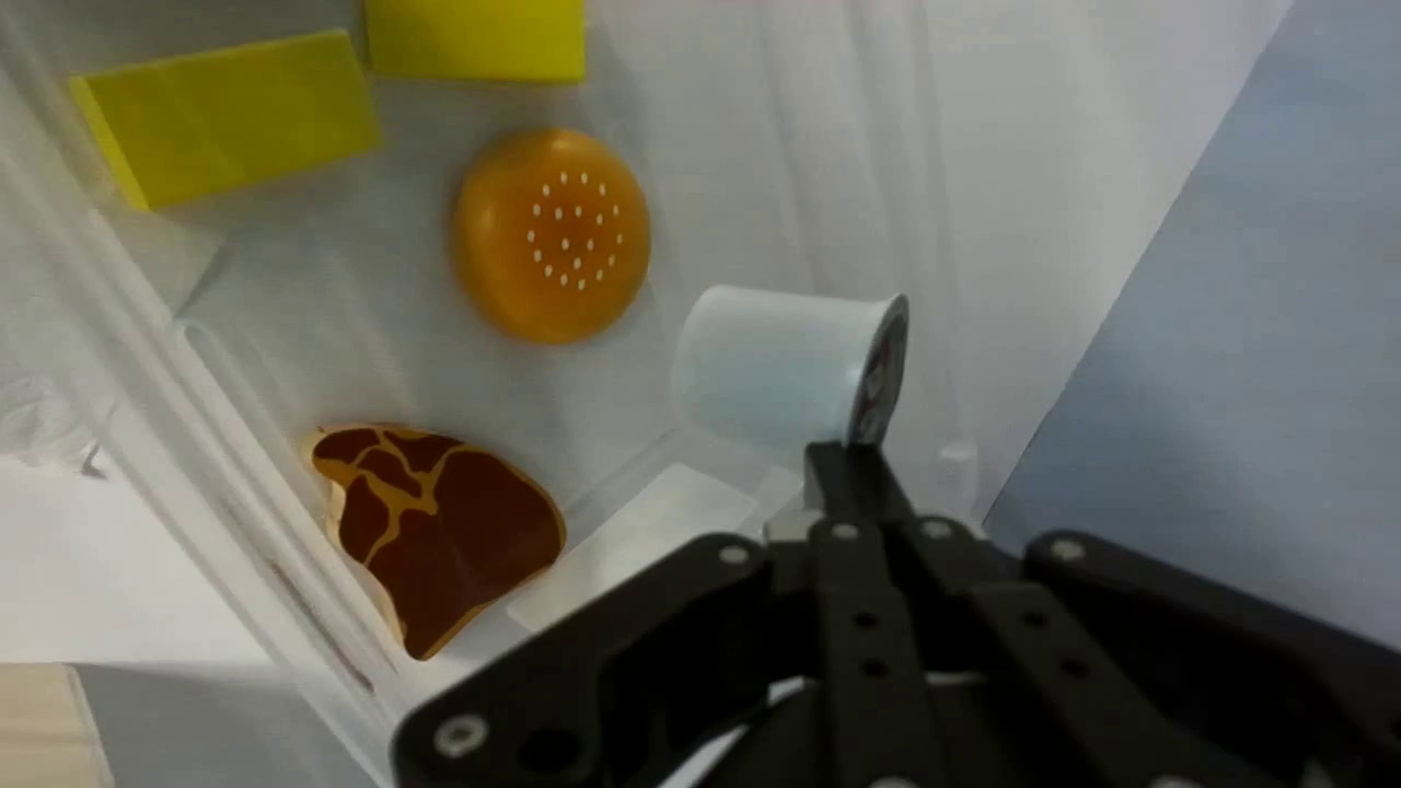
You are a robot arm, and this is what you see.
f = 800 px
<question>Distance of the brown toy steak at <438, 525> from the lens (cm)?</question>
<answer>24.7 cm.</answer>
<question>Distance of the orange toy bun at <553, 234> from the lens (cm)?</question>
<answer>25.1 cm.</answer>
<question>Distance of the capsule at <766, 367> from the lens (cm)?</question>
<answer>17.9 cm.</answer>
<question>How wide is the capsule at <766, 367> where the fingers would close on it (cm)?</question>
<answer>Around 5.4 cm across.</answer>
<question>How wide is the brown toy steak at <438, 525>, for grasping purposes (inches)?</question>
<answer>About 2.1 in, judging by the image.</answer>
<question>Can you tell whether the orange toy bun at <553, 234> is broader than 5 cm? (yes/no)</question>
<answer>Yes</answer>
